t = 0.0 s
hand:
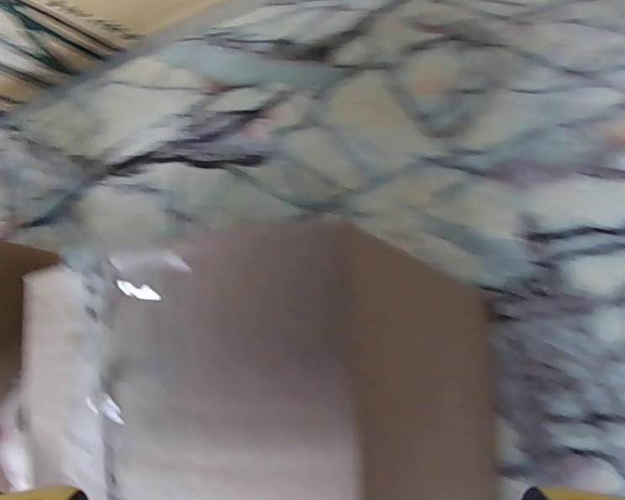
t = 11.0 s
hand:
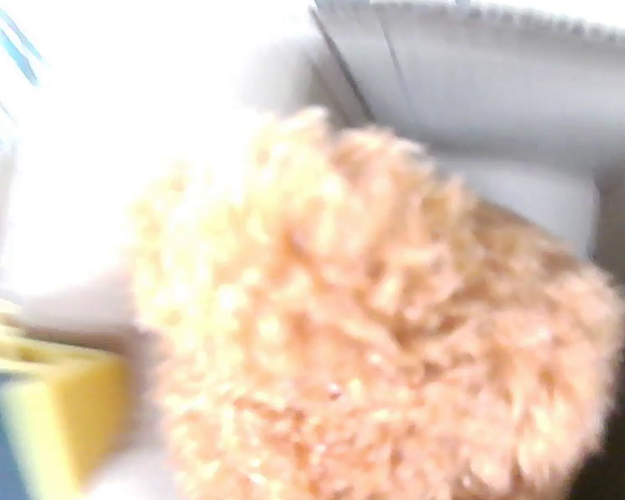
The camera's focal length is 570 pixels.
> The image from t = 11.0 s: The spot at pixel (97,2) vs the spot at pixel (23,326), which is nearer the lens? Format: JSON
{"value": "spot at pixel (23,326)"}
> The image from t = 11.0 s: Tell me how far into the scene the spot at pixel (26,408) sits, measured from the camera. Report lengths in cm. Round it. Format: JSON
{"value_cm": 10}
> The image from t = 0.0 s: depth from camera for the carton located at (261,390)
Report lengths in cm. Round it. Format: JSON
{"value_cm": 12}
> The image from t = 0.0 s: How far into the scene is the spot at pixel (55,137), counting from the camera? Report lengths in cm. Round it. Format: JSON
{"value_cm": 51}
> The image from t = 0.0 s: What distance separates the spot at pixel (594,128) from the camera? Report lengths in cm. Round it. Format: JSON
{"value_cm": 25}
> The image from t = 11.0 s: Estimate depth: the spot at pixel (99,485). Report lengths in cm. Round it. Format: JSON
{"value_cm": 12}
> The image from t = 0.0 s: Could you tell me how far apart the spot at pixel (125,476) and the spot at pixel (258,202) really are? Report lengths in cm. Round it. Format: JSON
{"value_cm": 23}
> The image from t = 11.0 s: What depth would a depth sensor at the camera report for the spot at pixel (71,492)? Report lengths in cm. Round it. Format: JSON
{"value_cm": 11}
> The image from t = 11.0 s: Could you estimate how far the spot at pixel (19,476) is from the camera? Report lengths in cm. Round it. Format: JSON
{"value_cm": 10}
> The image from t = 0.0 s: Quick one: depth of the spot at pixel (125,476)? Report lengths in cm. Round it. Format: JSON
{"value_cm": 15}
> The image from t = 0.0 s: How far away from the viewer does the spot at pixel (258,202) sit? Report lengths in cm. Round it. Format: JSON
{"value_cm": 36}
